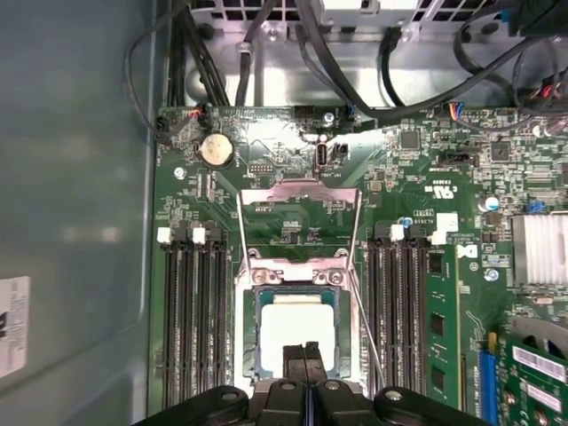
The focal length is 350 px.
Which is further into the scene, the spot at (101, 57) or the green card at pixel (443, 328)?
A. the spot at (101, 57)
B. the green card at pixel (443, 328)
B

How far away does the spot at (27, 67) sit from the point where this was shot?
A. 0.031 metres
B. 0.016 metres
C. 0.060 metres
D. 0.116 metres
D

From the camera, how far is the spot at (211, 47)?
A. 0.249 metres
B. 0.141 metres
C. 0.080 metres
A

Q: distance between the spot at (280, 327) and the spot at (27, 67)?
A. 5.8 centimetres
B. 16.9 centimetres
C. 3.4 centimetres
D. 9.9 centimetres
B

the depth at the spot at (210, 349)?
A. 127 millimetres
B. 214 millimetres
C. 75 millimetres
B

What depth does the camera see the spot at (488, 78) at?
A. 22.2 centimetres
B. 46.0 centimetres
A

